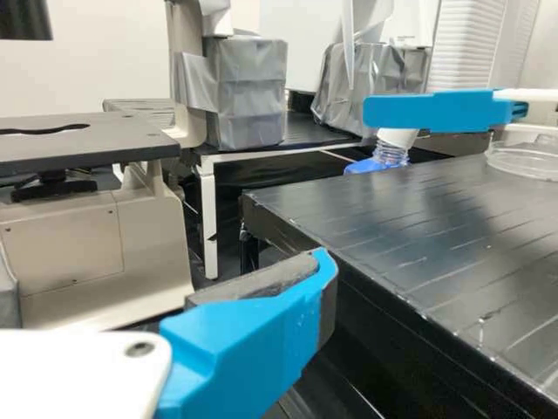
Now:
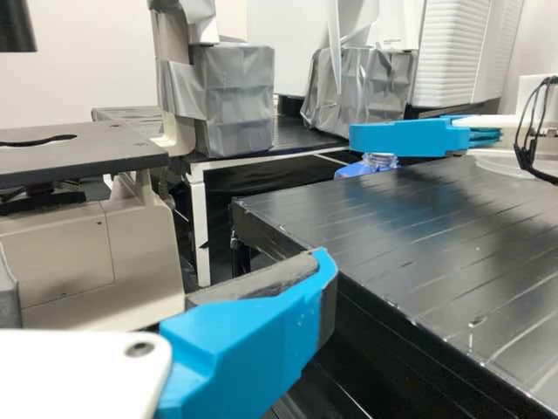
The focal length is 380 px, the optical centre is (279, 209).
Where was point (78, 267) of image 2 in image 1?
[88, 255]
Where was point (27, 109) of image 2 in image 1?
[39, 99]
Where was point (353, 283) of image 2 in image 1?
[363, 276]
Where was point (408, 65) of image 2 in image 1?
[421, 62]
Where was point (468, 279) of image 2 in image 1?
[479, 276]
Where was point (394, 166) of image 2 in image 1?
[404, 163]
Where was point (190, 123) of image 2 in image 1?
[202, 115]
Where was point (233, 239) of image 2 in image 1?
[242, 231]
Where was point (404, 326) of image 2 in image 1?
[415, 320]
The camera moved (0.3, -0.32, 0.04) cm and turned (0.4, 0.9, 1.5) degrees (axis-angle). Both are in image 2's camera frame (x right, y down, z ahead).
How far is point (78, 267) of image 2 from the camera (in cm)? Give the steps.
In image 1: (88, 255)
Lens distortion: small
With the camera's turn undone = (88, 255) rotated by (-0.4, -0.9, -1.5) degrees = (82, 263)
Shift in x = 82 - 78 = 4 px, too small to triangulate
Depth: about 34.9 cm
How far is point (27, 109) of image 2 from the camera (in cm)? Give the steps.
In image 1: (39, 99)
Lens distortion: small
With the camera's turn undone = (39, 99) rotated by (-0.4, -0.9, -1.5) degrees = (28, 107)
Shift in y = 107 - 109 = -2 px, too small to triangulate
Depth: about 96.6 cm
